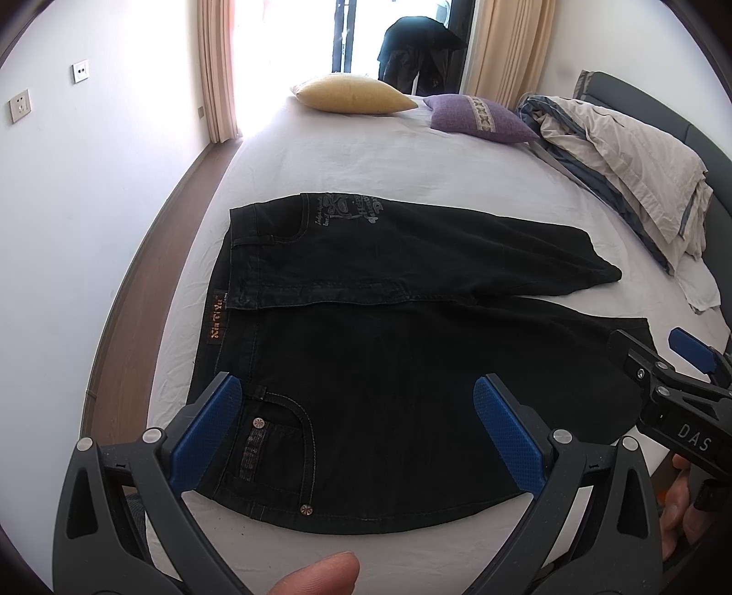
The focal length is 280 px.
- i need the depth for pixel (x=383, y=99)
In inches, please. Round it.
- Roughly 36 inches.
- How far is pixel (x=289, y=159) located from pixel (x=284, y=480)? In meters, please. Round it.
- They're about 0.73 meters apart.
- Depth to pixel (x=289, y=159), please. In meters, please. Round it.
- 0.68 meters, roughly.
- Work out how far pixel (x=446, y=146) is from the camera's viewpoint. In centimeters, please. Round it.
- Somewhere near 85 centimeters.
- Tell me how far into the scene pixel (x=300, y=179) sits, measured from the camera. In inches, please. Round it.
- Its depth is about 24 inches.
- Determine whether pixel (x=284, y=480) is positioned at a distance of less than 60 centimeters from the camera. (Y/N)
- Y
